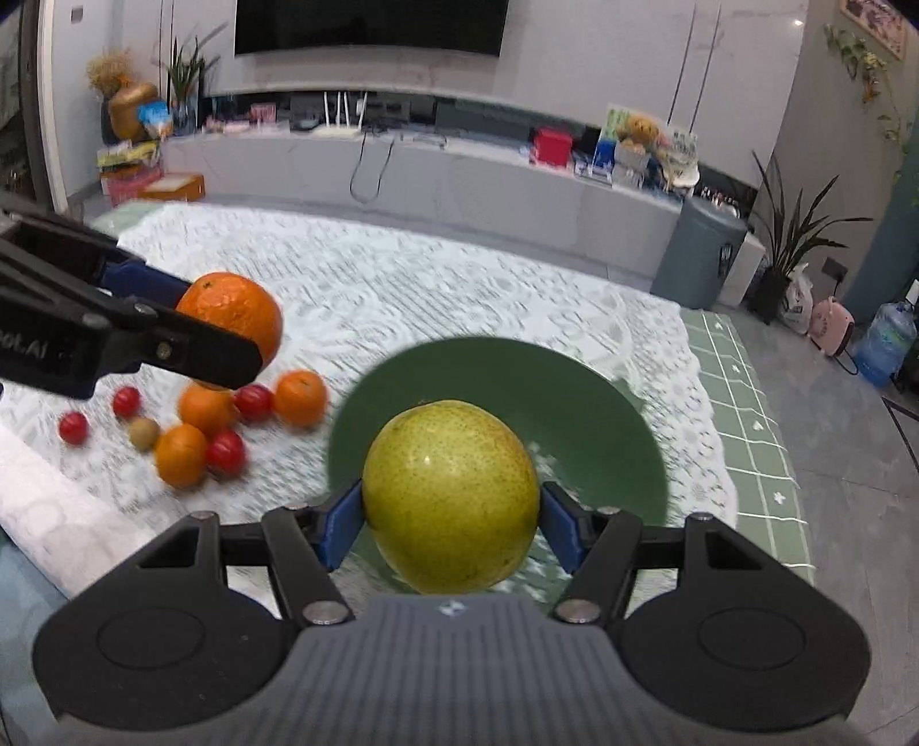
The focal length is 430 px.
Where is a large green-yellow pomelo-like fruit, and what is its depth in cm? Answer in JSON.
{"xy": [451, 488], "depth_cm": 11.7}
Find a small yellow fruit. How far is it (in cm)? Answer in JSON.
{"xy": [142, 431], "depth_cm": 27.2}
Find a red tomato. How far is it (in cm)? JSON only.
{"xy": [224, 457], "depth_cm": 26.8}
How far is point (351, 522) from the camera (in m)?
0.115
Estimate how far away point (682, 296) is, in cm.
135.4
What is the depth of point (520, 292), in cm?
51.6
